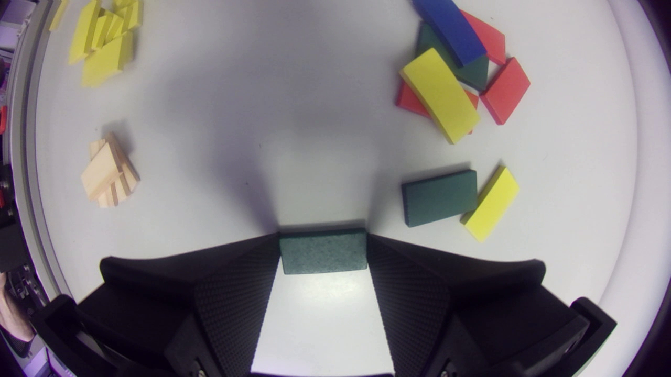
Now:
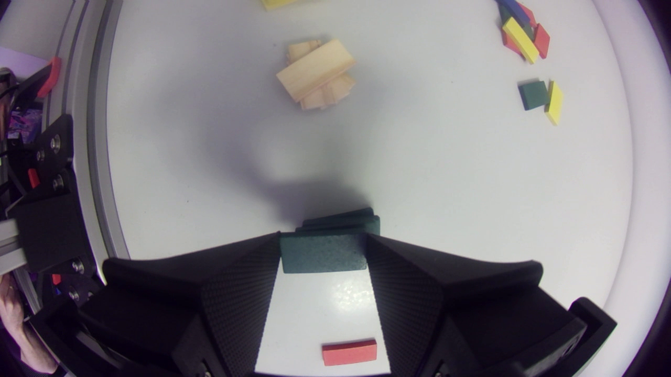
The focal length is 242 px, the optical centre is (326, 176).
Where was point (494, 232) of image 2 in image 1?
[312, 348]
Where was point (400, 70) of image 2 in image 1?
[179, 167]
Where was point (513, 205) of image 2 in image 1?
[349, 332]
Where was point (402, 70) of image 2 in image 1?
[181, 166]
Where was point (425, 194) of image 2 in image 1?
hidden
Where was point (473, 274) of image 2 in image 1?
on the gripper
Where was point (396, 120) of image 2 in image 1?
[173, 225]
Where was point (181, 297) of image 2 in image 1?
on the gripper
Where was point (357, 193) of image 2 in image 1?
hidden
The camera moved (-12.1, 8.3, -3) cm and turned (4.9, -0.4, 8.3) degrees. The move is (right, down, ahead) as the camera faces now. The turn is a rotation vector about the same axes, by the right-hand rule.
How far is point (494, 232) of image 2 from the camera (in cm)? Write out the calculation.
Same point in image 1: (312, 348)
Lens distortion: too large to triangulate
Estimated depth: about 15.0 cm
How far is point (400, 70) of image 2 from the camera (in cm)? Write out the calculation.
Same point in image 1: (179, 167)
Lens distortion: too large to triangulate
Estimated depth: about 13.7 cm
